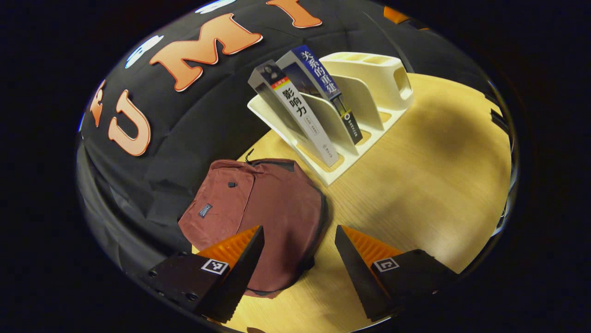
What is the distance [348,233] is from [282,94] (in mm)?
215

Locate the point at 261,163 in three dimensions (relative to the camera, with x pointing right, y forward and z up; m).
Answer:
(-0.075, 0.320, 0.015)

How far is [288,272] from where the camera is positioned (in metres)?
0.16

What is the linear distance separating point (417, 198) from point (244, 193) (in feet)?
1.10

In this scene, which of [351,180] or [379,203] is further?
[351,180]

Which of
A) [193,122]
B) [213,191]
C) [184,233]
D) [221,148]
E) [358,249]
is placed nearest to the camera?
[358,249]

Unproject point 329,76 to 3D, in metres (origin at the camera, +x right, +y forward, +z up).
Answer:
(0.057, 0.193, 0.176)

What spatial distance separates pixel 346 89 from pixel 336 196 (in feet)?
0.78

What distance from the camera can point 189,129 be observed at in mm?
430

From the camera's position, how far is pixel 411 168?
0.19m

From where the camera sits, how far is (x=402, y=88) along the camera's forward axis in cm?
22.9

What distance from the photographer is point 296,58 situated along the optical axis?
165 mm

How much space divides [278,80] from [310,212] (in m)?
0.22

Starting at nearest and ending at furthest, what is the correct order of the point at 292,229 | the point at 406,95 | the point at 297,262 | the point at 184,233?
the point at 297,262
the point at 292,229
the point at 406,95
the point at 184,233

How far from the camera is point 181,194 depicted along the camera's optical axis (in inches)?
22.91

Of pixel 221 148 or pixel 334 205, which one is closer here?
pixel 334 205

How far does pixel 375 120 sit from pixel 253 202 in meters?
0.32

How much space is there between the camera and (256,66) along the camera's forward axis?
402 millimetres

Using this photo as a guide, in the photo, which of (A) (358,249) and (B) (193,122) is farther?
(B) (193,122)

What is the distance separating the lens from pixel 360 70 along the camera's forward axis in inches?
9.76

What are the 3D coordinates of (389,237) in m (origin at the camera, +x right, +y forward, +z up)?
(0.128, 0.150, -0.103)

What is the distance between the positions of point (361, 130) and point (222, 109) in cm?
47.0

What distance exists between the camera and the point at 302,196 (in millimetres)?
225
